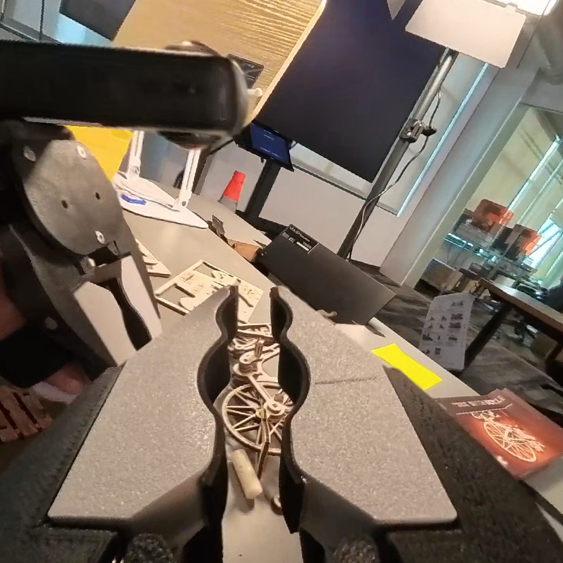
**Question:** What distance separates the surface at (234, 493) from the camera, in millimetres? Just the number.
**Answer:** 202

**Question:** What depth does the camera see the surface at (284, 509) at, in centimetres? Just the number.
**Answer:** 20.4

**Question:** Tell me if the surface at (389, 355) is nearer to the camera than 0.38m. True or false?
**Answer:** False

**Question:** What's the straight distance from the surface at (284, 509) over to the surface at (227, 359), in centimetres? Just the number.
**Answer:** 14.0

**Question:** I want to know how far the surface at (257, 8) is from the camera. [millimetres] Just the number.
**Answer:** 603

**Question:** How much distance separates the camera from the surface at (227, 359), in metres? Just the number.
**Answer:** 0.107

